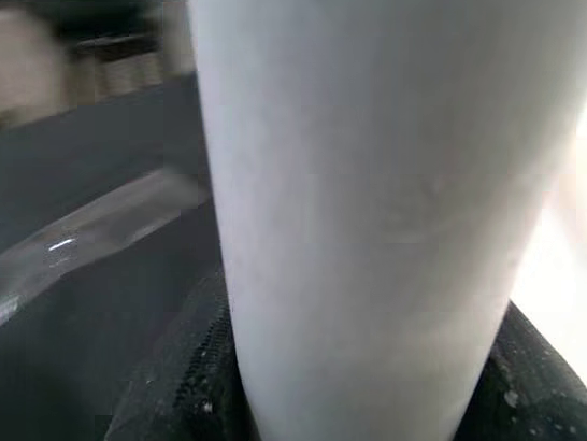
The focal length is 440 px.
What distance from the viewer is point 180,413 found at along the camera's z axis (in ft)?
0.185

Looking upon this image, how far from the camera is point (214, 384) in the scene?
6.0 cm

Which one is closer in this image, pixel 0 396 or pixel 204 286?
pixel 204 286

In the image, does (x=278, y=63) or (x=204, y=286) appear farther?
(x=204, y=286)

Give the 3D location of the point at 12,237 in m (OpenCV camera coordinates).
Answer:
(-0.193, 0.011, 0.300)

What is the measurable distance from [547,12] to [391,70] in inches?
0.62

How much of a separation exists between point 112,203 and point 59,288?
8.3 cm

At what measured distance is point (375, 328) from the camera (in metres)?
0.052

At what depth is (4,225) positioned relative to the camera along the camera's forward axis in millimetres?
309

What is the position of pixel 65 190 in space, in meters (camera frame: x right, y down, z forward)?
(-0.180, -0.023, 0.343)

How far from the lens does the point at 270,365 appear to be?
0.058m

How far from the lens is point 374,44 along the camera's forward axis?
0.042 metres

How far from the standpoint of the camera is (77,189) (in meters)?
0.342

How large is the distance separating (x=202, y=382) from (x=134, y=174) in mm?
327

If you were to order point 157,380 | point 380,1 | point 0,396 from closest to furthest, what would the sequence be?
1. point 380,1
2. point 157,380
3. point 0,396

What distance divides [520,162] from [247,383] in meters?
0.047

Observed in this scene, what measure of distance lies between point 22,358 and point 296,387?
0.739 feet

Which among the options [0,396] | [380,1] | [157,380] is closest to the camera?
[380,1]

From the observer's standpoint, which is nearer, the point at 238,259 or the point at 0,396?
the point at 238,259

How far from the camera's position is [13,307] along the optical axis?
0.824 feet

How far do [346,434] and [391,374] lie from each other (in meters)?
0.011

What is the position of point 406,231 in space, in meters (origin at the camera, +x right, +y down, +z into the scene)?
(0.013, 0.001, 0.051)

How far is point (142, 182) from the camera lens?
13.70 inches
